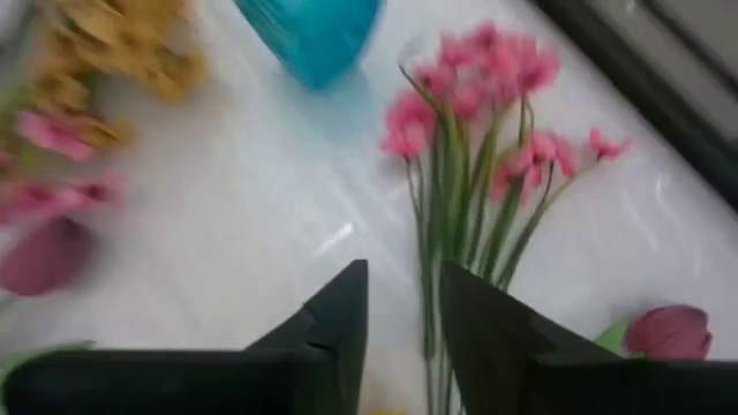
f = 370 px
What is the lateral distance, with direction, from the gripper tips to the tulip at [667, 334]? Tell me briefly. Just about 6.1 in right.
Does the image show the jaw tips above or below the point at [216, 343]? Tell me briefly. The jaw tips appear above the point at [216, 343] in the image.
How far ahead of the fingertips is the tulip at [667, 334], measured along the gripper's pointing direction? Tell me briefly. 2.8 in ahead.
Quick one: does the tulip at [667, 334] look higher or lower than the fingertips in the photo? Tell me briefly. The tulip at [667, 334] is lower in the photo.
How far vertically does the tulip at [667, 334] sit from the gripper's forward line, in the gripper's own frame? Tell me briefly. Roughly 3.2 in down.
